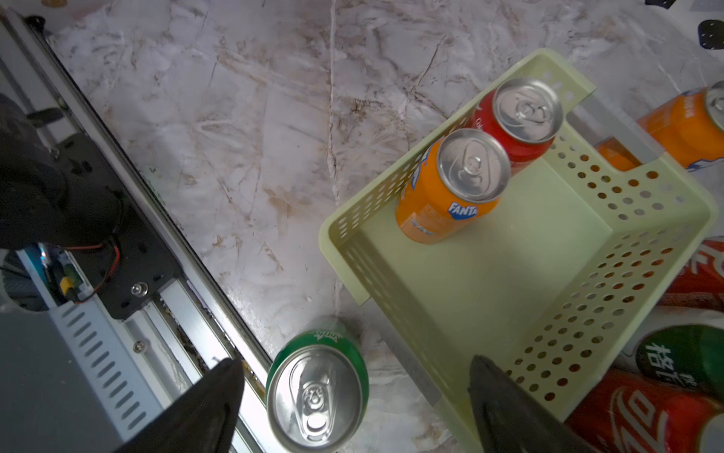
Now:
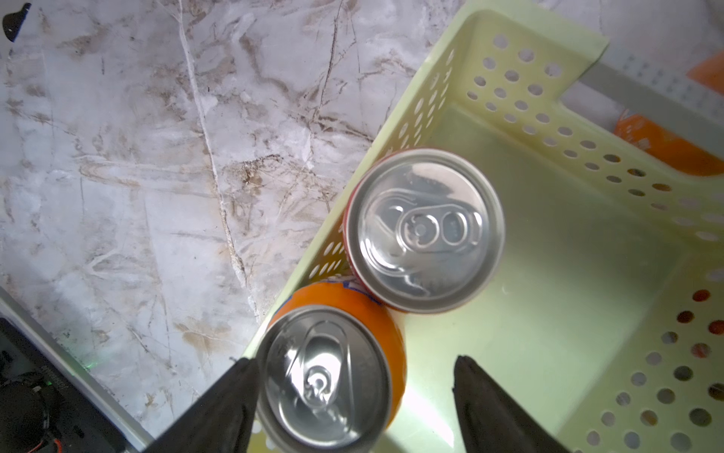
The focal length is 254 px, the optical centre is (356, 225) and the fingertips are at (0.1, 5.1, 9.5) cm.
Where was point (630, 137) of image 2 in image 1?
[600, 149]
